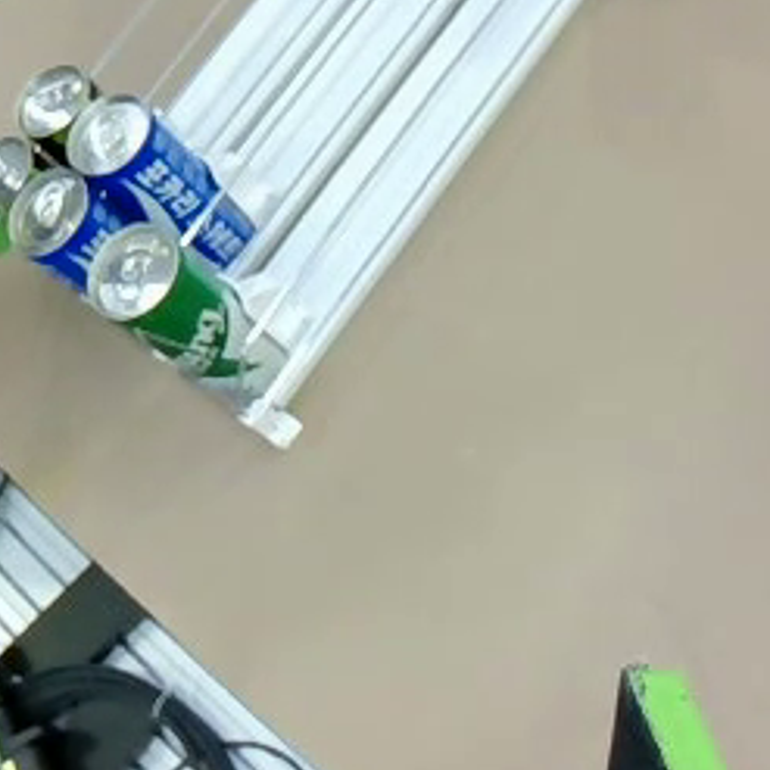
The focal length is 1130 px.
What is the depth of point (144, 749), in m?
0.769
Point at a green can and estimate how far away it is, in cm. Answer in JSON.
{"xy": [151, 285], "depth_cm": 54.6}
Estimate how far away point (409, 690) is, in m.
0.571
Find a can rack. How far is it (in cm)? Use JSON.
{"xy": [372, 63], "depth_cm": 71.8}
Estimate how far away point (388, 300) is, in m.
0.658
